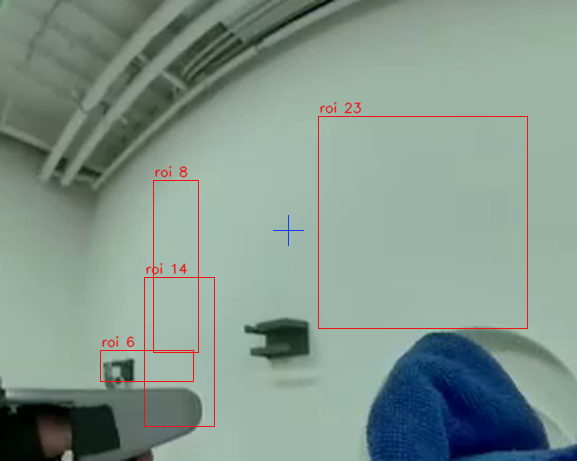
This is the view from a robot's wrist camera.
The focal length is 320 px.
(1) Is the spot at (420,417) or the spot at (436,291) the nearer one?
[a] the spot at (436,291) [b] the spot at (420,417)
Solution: [b] the spot at (420,417)
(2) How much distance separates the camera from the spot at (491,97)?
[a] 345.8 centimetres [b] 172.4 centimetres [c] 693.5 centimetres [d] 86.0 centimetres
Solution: [d] 86.0 centimetres
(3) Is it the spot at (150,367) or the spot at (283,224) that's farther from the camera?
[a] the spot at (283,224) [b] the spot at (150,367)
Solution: [b] the spot at (150,367)
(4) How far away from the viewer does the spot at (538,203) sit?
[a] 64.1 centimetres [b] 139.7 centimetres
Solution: [a] 64.1 centimetres
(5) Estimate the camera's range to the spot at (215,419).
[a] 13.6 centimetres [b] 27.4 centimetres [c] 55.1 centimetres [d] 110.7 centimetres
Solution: [d] 110.7 centimetres
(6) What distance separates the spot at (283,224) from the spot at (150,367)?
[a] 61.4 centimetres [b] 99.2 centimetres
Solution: [b] 99.2 centimetres
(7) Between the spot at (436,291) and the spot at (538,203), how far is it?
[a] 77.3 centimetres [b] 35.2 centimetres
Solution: [b] 35.2 centimetres
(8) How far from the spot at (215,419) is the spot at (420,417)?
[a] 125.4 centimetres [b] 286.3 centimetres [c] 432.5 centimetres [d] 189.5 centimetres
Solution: [a] 125.4 centimetres
